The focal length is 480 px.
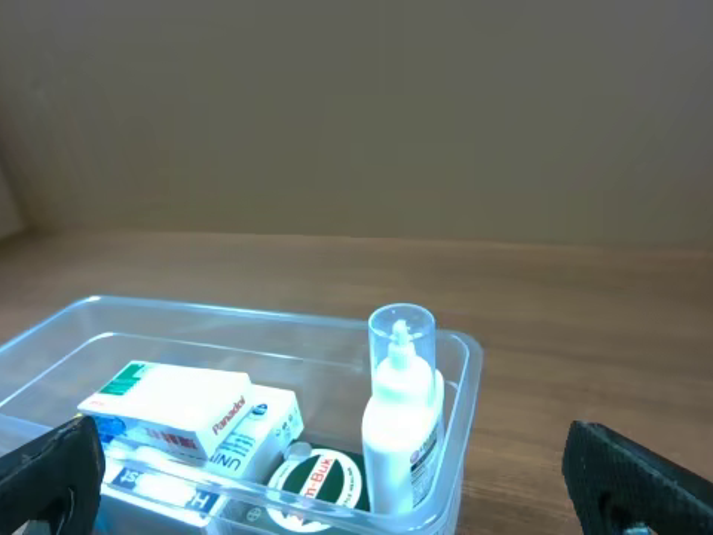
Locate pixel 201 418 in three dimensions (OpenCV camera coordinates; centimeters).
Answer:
(-9.4, 9.1, 28.8)

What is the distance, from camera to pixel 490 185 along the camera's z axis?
597 millimetres

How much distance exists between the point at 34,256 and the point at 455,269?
70.0 cm

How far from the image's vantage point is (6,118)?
83.9 centimetres

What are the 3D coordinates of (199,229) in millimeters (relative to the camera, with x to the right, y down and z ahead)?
(-263, -63, 801)

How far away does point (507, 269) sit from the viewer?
557 millimetres

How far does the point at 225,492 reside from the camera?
8.69 inches

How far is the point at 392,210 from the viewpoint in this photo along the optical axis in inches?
25.94

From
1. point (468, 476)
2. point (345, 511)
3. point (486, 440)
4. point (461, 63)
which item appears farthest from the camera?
point (461, 63)

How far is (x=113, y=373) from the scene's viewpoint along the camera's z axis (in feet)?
1.265

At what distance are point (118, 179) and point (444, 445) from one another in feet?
2.554

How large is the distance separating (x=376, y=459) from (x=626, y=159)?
47.1 centimetres

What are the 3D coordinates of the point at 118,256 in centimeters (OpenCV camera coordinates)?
(-37.6, -1.7, 74.9)

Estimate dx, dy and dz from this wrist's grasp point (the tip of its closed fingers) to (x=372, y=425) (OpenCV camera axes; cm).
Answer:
(0.9, 3.9, 12.9)

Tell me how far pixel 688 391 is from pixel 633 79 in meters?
0.319

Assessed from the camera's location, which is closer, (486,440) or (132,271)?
(486,440)

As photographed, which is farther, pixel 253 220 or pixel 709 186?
pixel 253 220

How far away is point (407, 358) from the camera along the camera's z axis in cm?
21.5

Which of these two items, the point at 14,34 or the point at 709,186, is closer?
the point at 709,186

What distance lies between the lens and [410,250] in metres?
0.636

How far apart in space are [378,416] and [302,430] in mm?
133

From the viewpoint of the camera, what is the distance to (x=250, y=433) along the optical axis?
299 millimetres

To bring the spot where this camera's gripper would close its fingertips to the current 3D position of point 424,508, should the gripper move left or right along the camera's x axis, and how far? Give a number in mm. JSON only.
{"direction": "right", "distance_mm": 29}

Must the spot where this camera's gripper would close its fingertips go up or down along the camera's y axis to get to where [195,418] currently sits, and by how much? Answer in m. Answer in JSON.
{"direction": "down", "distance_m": 0.057}

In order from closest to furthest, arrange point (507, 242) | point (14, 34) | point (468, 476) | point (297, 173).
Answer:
point (468, 476) < point (507, 242) < point (297, 173) < point (14, 34)

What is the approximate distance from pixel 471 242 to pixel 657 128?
23.8 centimetres

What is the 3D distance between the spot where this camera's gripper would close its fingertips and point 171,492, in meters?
0.232
